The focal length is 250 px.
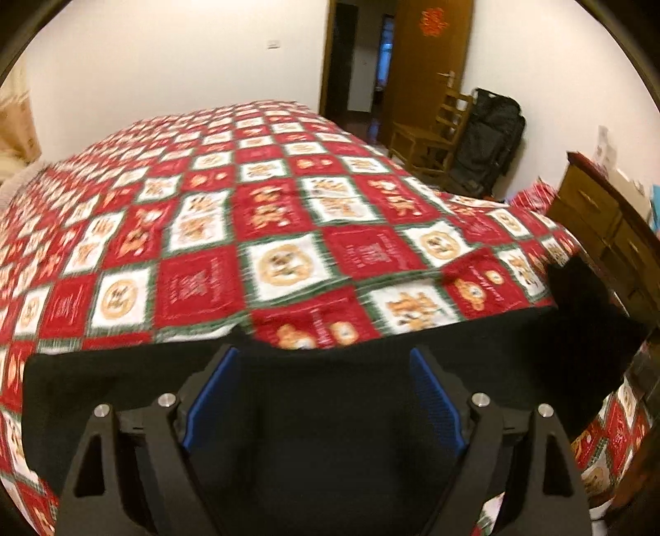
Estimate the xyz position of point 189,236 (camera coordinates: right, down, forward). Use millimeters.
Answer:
(-166, -57, 284)

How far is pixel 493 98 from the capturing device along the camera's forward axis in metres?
1.158

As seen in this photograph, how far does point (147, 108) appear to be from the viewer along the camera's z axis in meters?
1.352

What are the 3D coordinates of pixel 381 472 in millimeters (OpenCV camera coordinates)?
(34, 111, 115)

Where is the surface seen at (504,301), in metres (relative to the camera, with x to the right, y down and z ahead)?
(0.197, 0.021, 0.223)

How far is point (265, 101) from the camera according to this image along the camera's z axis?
1.028 meters

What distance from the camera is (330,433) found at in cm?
13.2

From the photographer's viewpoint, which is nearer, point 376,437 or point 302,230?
point 376,437

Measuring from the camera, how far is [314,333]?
0.206m

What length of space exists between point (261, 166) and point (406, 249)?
1.003 ft

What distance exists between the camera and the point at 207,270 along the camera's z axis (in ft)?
0.809

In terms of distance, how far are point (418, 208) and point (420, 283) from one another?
0.171m

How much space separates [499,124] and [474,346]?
1.919 meters

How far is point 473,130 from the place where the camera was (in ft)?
4.647

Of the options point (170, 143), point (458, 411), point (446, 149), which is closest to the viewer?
point (458, 411)

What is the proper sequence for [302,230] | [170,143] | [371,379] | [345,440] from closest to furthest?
[345,440] < [371,379] < [302,230] < [170,143]

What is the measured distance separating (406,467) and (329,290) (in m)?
0.163

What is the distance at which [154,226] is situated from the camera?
0.294m

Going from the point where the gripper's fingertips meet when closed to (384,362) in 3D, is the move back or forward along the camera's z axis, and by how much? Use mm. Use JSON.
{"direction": "forward", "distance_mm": 38}

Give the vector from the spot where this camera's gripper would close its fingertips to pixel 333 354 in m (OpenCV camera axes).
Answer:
(0.007, 0.015, 0.039)

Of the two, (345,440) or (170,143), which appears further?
(170,143)

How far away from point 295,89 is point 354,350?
8.228 feet

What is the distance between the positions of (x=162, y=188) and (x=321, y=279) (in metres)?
0.352

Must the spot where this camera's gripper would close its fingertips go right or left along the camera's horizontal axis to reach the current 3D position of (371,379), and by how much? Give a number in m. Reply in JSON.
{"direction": "right", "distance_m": 0.033}

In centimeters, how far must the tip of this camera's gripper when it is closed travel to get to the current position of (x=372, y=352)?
5.8

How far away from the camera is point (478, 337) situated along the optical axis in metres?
0.185

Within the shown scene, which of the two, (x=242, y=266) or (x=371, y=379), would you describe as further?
(x=242, y=266)
